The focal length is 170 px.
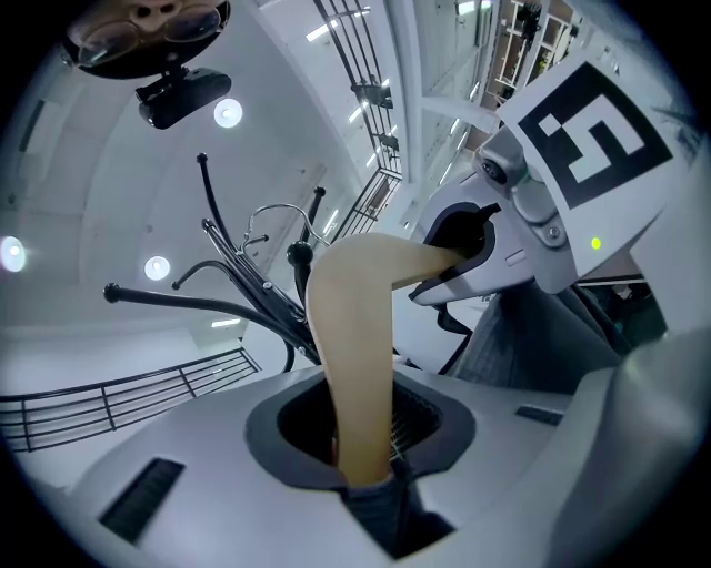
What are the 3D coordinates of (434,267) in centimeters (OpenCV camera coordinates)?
(6.2, -1.2, 12.3)

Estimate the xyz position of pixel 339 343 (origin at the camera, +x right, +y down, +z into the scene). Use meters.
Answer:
(-0.009, 0.033, 0.089)

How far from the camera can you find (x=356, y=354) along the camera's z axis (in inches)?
3.48

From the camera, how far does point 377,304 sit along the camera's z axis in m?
0.101

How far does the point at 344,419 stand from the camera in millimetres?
78

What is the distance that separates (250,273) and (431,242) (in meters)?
0.248

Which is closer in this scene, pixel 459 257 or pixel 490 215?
pixel 490 215

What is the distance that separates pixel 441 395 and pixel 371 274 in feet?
0.252

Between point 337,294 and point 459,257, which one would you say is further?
point 459,257

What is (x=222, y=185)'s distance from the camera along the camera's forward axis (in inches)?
111.72

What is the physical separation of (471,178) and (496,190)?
0.86 inches

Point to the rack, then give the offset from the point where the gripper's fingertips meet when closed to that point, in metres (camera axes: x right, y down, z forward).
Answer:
[240, 282], offset (-0.194, -0.055, 0.130)

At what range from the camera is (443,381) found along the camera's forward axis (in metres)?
0.074

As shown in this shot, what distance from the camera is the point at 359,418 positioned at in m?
0.078

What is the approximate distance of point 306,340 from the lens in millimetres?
195

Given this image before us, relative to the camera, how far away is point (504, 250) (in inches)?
3.39

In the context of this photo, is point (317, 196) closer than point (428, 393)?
No

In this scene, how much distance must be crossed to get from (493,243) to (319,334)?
12.6 centimetres

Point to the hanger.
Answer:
(357, 356)
